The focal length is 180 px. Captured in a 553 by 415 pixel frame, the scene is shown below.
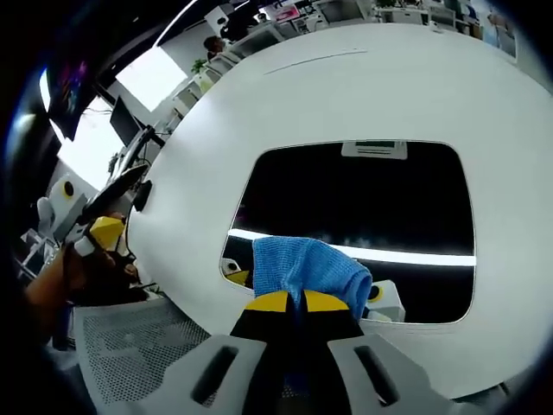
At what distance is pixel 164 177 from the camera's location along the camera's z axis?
410mm

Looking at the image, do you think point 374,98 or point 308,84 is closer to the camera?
point 374,98

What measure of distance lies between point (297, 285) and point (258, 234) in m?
0.079

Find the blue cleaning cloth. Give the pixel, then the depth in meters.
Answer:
(308,266), 0.113 meters

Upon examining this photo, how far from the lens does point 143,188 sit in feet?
1.414

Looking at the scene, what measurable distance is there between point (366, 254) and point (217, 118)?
0.449 meters

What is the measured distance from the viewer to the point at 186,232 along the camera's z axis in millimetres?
242

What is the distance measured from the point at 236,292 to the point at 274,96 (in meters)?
0.342

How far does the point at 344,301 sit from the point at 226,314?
118 millimetres

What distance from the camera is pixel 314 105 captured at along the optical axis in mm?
236

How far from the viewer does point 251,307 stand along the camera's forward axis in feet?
0.289

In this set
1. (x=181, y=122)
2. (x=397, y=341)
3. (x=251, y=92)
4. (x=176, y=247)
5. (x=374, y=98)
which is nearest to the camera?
(x=397, y=341)

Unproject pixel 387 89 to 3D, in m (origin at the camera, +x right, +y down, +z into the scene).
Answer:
(0.148, -0.176, 0.189)

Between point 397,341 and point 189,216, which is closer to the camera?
point 397,341

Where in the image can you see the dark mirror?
[363,198]

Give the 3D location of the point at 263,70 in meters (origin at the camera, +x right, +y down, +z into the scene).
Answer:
(-0.069, -0.455, 0.458)

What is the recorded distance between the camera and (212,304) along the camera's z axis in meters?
0.166

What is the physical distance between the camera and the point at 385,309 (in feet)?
0.327

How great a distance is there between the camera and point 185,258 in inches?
8.64
